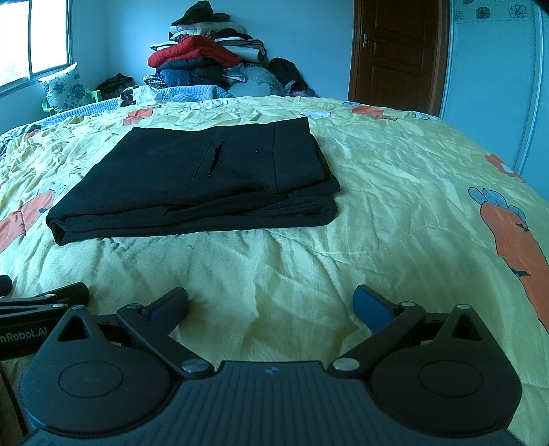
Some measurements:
**Question:** Depth estimate for pixel (166, 424), please. [metres]
**Answer:** 0.036 meters

**Question:** Which object, pixel (329, 49) or pixel (102, 222), has more distance to the camera?
**Answer:** pixel (329, 49)

**Question:** Which object has the greater depth, pixel (328, 357) or pixel (433, 166)?
**Answer:** pixel (433, 166)

**Question:** Pick the farther one: pixel (224, 156) or pixel (356, 56).
**Answer:** pixel (356, 56)

**Question:** What distance is there between pixel (102, 222) and pixel (328, 357)? [metres]
**Answer:** 0.183 meters

